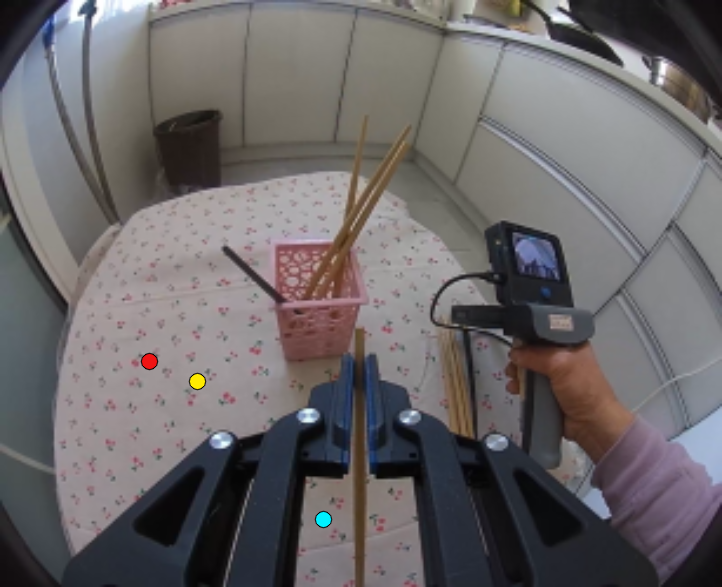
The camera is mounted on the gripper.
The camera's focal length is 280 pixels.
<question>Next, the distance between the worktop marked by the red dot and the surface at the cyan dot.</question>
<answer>I get 9.7 inches.</answer>
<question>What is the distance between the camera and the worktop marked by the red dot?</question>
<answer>Somewhere near 9.6 inches.</answer>
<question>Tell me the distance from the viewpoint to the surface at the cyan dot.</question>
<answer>I'd say 7.3 inches.</answer>
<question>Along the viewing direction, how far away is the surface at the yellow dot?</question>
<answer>Looks like 9.7 inches.</answer>
